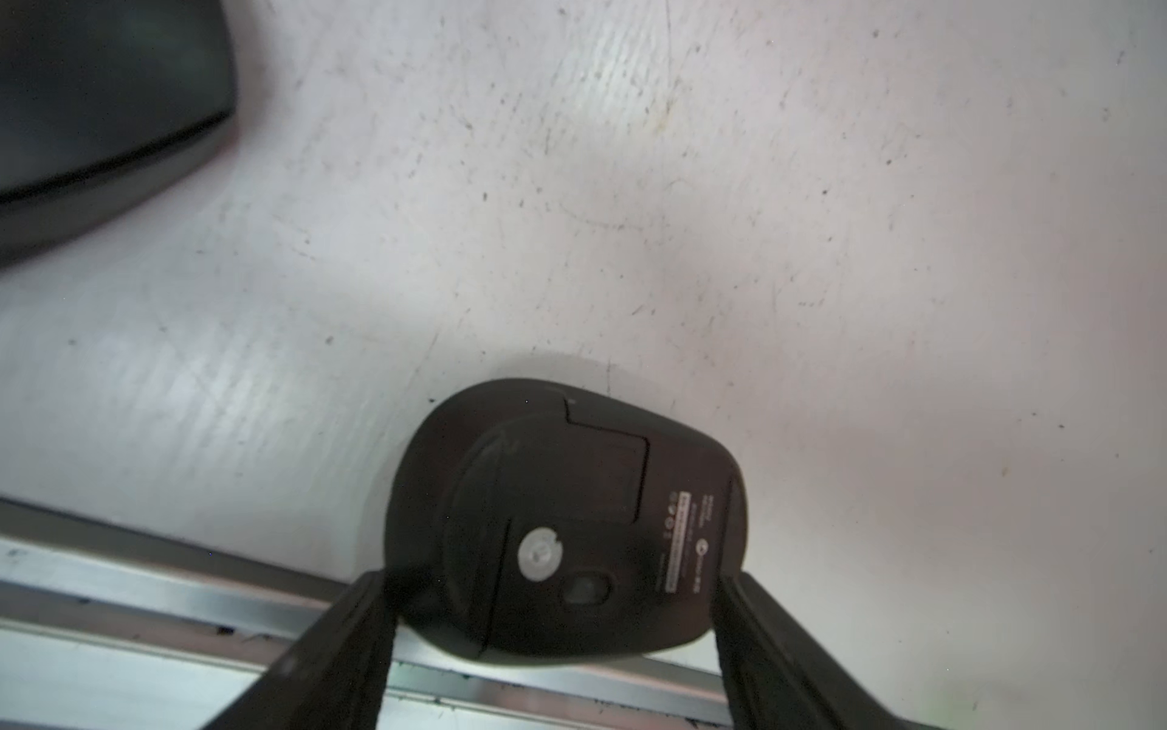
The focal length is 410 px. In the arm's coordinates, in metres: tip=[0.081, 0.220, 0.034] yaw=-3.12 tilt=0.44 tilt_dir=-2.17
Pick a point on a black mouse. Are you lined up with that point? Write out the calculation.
Black mouse: at (115, 72)
Going straight down, the gripper lands at: (566, 595)
Offset right in the picture ≈ -0.083 m
Offset up in the picture ≈ 0.101 m
Picture right, in the arm's axes = (cos(yaw), sin(yaw)) = (cos(-3.12), sin(-3.12)) = (-1.000, -0.022)
Picture up, in the arm's axes = (-sin(yaw), cos(yaw)) = (0.022, -1.000)
Move = offset right · picture right + offset up · picture up = -0.083 · (-1.000, -0.022) + 0.101 · (0.022, -1.000) = (0.085, -0.099) m
Target = tip + move = (0.081, 0.220) + (0.085, -0.099) = (0.166, 0.121) m
Distance to move = √(0.085² + (-0.099)²) = 0.130 m
Lined up (within 0.02 m)? 0.130 ≥ 0.02, so no
